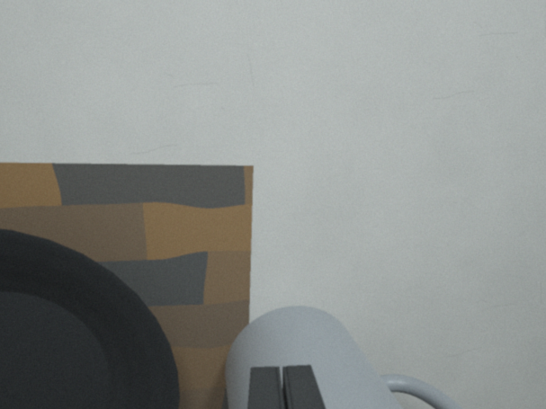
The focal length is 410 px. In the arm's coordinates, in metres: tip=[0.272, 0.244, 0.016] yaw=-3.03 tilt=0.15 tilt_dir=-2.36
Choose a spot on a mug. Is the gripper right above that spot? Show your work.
Mug: pixel (334, 372)
Going straight down, the gripper lands at: (247, 275)
Gap right in the picture ~ 0.030 m
Gap up in the picture ~ -0.022 m
Picture right, in the arm's axes = (cos(yaw), sin(yaw)) = (cos(-3.03), sin(-3.03)) = (-0.994, -0.111)
Picture up, in the arm's axes = (-sin(yaw), cos(yaw)) = (0.111, -0.994)
Move = gap right * picture right + gap up * picture up = 0.030 * (-0.994, -0.111) + (-0.022) * (0.111, -0.994) = (-0.032, 0.019) m
New position = tip + move = (0.272, 0.244) + (-0.032, 0.019) = (0.240, 0.263) m
Distance to move = sqrt((-0.032)**2 + 0.019**2) = 0.037 m
Lined up (within 0.02 m)? 0.037 >= 0.02, so no
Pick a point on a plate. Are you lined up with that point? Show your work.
Plate: pixel (62, 342)
Going straight down, the gripper lands at: (247, 275)
Gap right in the picture ~ -0.104 m
Gap up in the picture ~ -0.030 m
Picture right, in the arm's axes = (cos(yaw), sin(yaw)) = (cos(-3.03), sin(-3.03)) = (-0.994, -0.111)
Picture up, in the arm's axes = (-sin(yaw), cos(yaw)) = (0.111, -0.994)
Move = gap right * picture right + gap up * picture up = -0.104 * (-0.994, -0.111) + (-0.030) * (0.111, -0.994) = (0.100, 0.041) m
New position = tip + move = (0.272, 0.244) + (0.100, 0.041) = (0.372, 0.285) m
Distance to move = sqrt(0.100**2 + 0.041**2) = 0.108 m
Lined up (within 0.02 m)? 0.108 >= 0.02, so no
